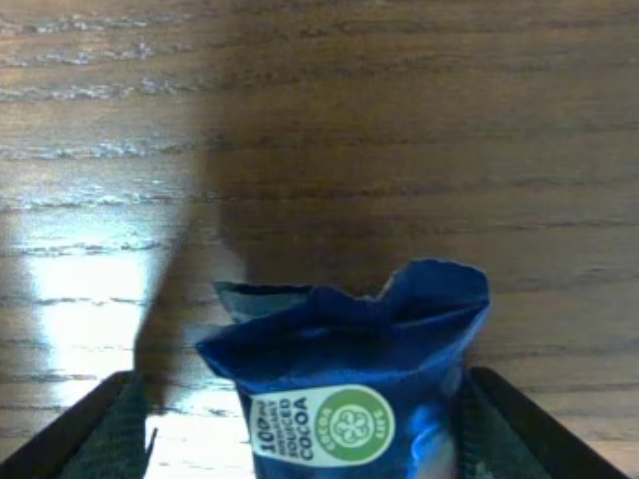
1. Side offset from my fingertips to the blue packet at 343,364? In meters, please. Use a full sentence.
The left/right gap between the gripper fingers and the blue packet at 343,364 measures 0.006 m to the right.
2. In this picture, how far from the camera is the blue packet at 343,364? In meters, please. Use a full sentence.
Measured from the camera, the blue packet at 343,364 is 0.076 m away.
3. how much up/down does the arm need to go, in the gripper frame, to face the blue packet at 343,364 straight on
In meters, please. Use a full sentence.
The up/down offset of the blue packet at 343,364 from the tool axis, in the gripper's own frame, is 0.020 m up.
